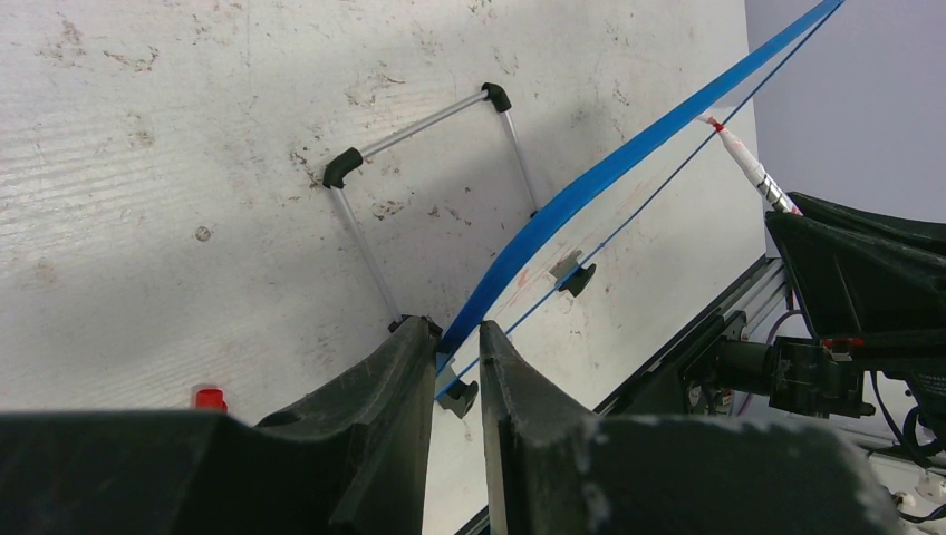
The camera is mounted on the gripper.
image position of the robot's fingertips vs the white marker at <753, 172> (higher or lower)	lower
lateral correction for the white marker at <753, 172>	16.4 cm to the right
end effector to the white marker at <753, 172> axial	13.6 cm
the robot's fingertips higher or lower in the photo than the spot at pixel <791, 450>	higher
